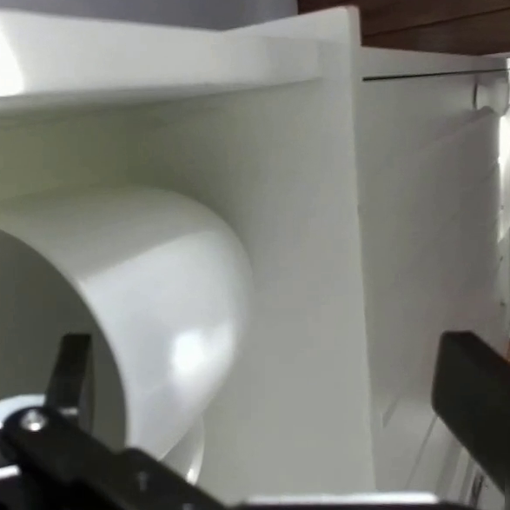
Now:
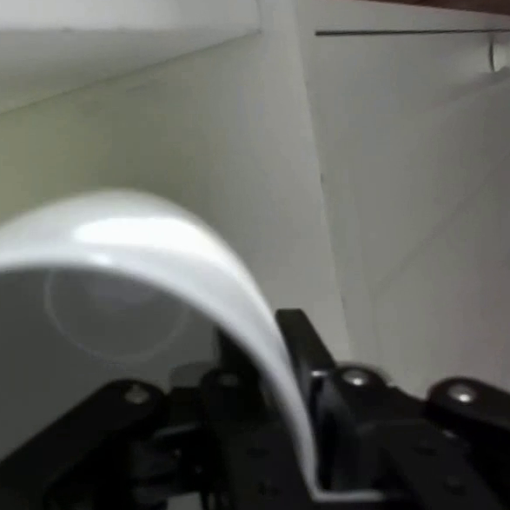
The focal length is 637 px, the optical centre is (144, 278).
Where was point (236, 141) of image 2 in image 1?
[288, 168]
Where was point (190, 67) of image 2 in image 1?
[254, 101]
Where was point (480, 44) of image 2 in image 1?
[467, 84]
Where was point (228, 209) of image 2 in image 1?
[273, 225]
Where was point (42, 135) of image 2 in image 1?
[102, 142]
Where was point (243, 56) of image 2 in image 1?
[303, 97]
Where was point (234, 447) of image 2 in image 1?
on the gripper
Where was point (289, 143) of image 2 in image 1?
[335, 176]
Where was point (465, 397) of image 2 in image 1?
on the gripper
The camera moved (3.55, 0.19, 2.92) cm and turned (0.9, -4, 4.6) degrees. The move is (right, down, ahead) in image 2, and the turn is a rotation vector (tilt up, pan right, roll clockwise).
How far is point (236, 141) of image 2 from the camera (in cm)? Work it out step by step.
In image 1: (288, 168)
Lens distortion: small
With the camera's turn undone = (288, 168) rotated by (-0.9, 4, -4.6) degrees = (326, 163)
Parallax in x = 326 - 236 = 90 px
Pixels from centre = 326 - 144 = 182 px
Depth = (focal length × move right - pixels from centre × move ahead) / parallax = (637 × 3.55 - 182 × 2.92) / 90 = (2261.35 - 531.44) / 90 = 1729.91 / 90 = 19.2 cm
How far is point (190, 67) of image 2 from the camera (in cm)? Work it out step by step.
In image 1: (254, 101)
Lens distortion: small
With the camera's turn undone = (254, 101) rotated by (-0.9, 4, -4.6) degrees = (285, 99)
Parallax in x = 285 - 190 = 95 px
Pixels from centre = 285 - 144 = 141 px
Depth = (focal length × move right - pixels from centre × move ahead) / parallax = (637 × 3.55 - 141 × 2.92) / 95 = (2261.35 - 411.72) / 95 = 1849.63 / 95 = 19.5 cm
